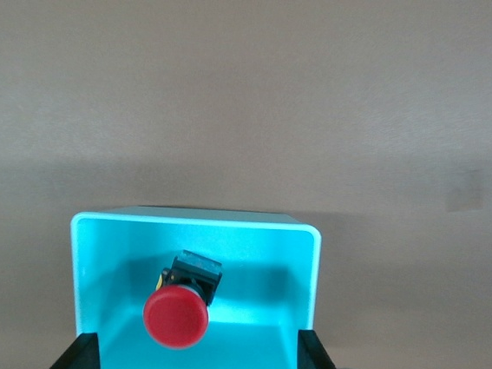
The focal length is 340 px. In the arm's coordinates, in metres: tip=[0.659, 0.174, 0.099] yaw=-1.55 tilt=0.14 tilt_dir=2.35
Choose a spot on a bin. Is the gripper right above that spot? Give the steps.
Bin: pixel (197, 221)
Spot straight below the gripper: (216, 283)
Offset right in the image ≈ -0.008 m
Offset up in the image ≈ 0.048 m
Image right, in the arm's axes = (cos(yaw), sin(yaw)) = (cos(-1.55), sin(-1.55)) = (0.021, -1.000)
Image up, in the arm's axes = (-sin(yaw), cos(yaw)) = (1.000, 0.021)
Move = offset right * image right + offset up * image up = -0.008 * (0.021, -1.000) + 0.048 * (1.000, 0.021) = (0.048, 0.009) m
Goal = tip + move = (0.659, 0.174) + (0.048, 0.009) = (0.707, 0.183) m
Distance to move = sqrt(0.048^2 + 0.009^2) = 0.049 m
Lined up (within 0.02 m)? 0.049 >= 0.02, so no
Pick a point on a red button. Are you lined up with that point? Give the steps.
Red button: pixel (175, 317)
Spot straight below the gripper: (216, 283)
Offset right in the image ≈ -0.019 m
Offset up in the image ≈ -0.005 m
Image right, in the arm's axes = (cos(yaw), sin(yaw)) = (cos(-1.55), sin(-1.55)) = (0.021, -1.000)
Image up, in the arm's axes = (-sin(yaw), cos(yaw)) = (1.000, 0.021)
Move = offset right * image right + offset up * image up = -0.019 * (0.021, -1.000) + (-0.005) * (1.000, 0.021) = (-0.005, 0.019) m
Goal = tip + move = (0.659, 0.174) + (-0.005, 0.019) = (0.654, 0.193) m
Distance to move = sqrt((-0.005)^2 + 0.019^2) = 0.01965 m
Lined up (within 0.02 m)? 0.01965 < 0.02, so yes
